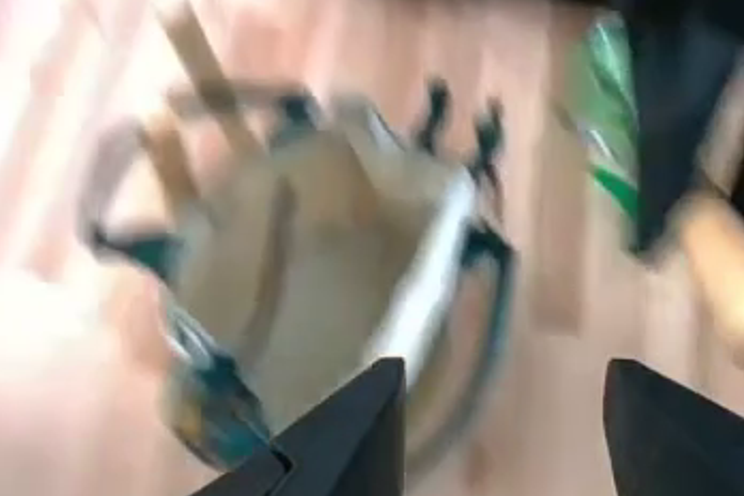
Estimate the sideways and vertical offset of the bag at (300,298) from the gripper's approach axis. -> left 11.0 centimeters; down 11.6 centimeters
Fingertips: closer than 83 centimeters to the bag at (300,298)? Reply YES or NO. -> YES
